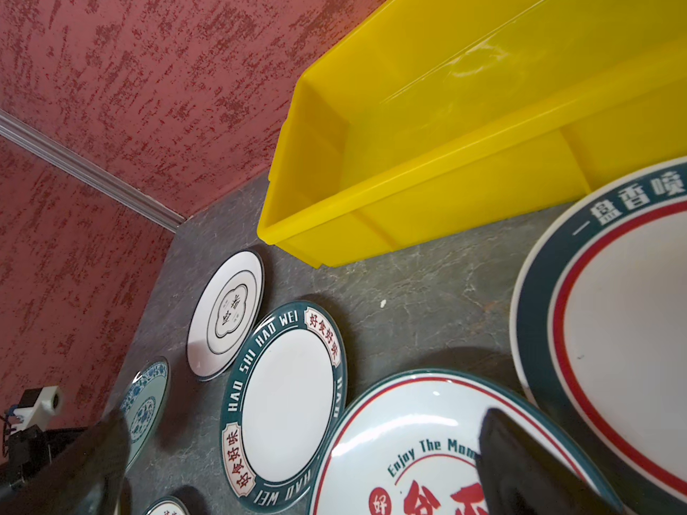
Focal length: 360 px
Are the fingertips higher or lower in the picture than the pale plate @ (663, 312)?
lower
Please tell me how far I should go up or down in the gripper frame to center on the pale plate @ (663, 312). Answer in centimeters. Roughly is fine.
down by 3 cm
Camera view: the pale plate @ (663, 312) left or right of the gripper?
right
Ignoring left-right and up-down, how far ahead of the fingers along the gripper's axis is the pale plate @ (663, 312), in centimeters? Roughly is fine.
9 cm
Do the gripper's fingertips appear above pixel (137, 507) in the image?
yes
